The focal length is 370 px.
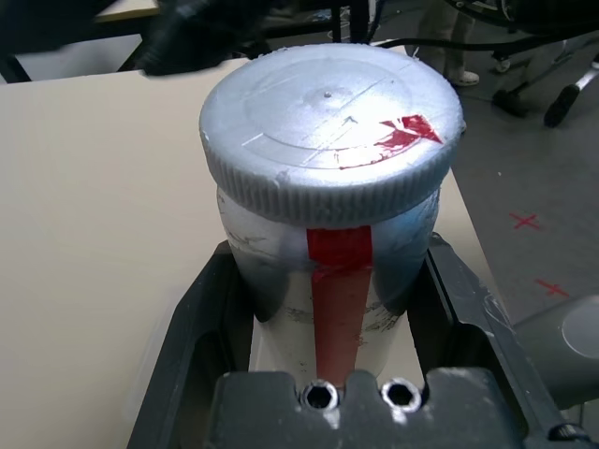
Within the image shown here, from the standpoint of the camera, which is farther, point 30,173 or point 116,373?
point 30,173

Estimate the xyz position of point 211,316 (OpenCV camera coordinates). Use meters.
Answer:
(-0.021, 0.021, 0.083)

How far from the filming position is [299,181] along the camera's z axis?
6.4cm

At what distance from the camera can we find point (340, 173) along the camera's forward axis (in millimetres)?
65

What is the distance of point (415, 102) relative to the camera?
0.076 metres

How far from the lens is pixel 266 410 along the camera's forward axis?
0.060 metres

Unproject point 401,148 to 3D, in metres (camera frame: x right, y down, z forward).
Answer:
(0.018, -0.014, 0.068)

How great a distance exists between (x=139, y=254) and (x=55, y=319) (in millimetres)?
89

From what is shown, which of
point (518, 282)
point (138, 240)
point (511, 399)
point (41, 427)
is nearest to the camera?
point (511, 399)

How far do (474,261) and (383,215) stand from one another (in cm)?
29.8

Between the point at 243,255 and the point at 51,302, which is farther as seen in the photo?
the point at 51,302

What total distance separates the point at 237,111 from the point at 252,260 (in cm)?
3.3

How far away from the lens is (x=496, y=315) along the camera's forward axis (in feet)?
0.264

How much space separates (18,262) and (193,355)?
391mm

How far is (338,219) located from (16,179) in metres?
0.554

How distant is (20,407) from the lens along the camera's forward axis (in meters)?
0.261

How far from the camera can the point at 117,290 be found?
333 millimetres

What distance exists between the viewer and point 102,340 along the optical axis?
29.6 cm

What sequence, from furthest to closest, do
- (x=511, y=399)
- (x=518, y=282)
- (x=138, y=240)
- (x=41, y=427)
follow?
(x=518, y=282), (x=138, y=240), (x=41, y=427), (x=511, y=399)

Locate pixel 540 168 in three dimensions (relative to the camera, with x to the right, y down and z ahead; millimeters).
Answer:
(827, -198, 1274)

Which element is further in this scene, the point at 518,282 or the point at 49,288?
the point at 518,282

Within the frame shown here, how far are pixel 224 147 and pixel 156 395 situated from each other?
0.159 ft

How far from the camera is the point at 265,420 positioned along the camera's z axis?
0.190ft
